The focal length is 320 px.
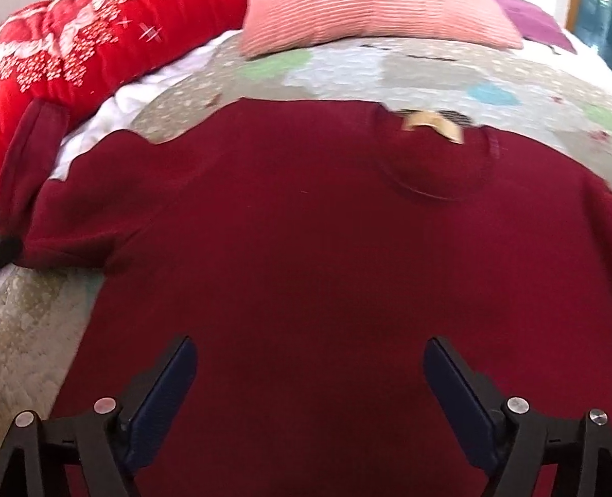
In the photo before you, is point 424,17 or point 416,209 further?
point 424,17

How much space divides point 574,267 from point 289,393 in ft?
0.592

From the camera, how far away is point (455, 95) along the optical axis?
26.5 centimetres

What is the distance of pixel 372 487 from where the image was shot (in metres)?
0.101

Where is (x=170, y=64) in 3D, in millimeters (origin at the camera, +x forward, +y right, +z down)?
(449, -235, -323)

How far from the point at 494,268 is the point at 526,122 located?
0.186 meters

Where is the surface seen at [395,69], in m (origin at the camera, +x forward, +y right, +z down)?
(0.301, 0.099, -0.198)

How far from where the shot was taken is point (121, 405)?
68mm

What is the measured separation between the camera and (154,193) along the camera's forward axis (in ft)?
0.665

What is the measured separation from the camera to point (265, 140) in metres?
0.227

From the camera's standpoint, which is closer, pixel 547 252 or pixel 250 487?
pixel 250 487

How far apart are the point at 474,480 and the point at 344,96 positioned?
1.037 ft

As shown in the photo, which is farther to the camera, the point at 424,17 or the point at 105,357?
the point at 424,17

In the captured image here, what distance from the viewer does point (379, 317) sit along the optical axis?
147 mm

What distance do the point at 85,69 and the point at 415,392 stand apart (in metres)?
0.501

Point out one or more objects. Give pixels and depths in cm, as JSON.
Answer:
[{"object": "pink pillow", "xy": [370, 7], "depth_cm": 31.7}]

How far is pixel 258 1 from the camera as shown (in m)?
0.332

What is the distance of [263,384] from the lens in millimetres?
133
